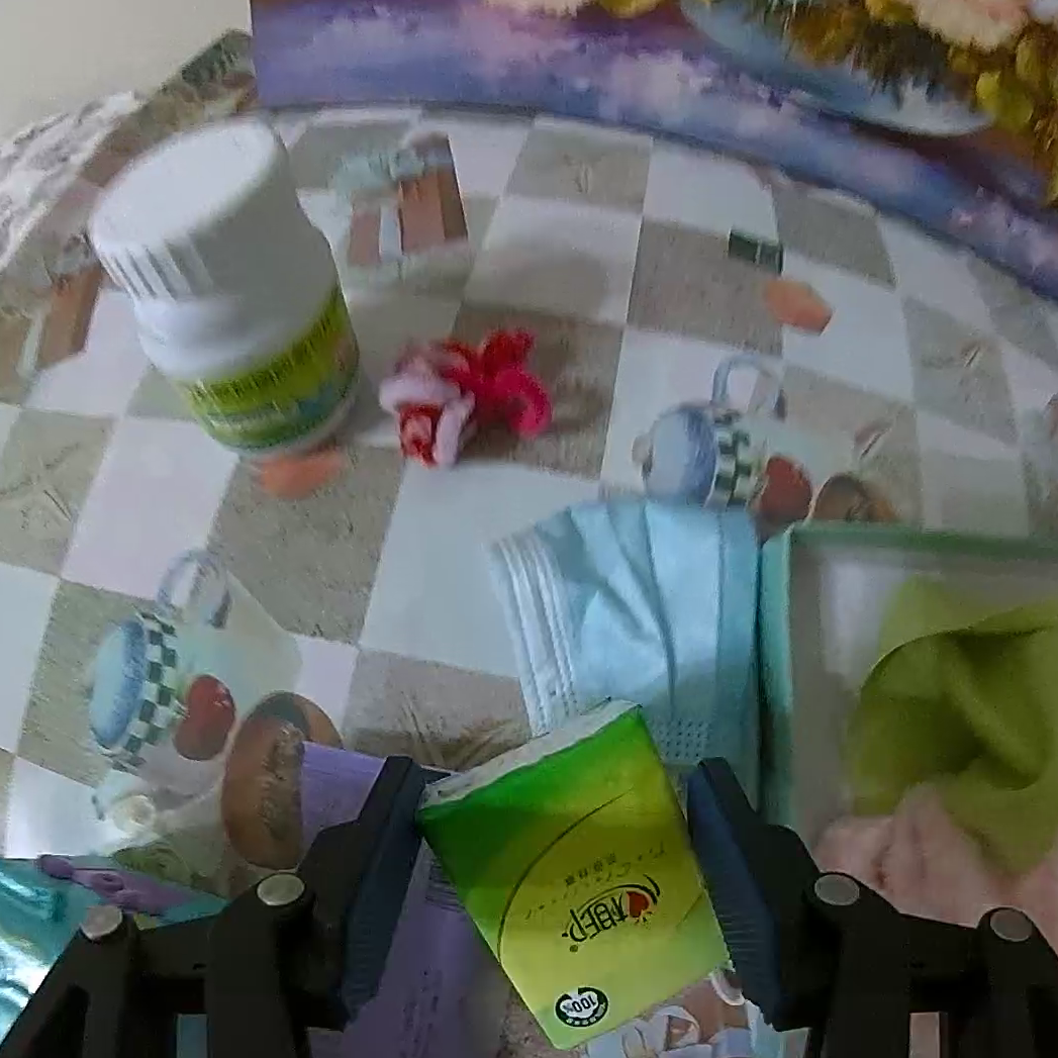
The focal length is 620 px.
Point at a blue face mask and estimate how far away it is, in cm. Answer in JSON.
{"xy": [623, 596], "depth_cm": 16.6}
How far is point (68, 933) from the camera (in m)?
0.08
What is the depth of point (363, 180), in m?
0.23
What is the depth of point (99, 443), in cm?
18.6
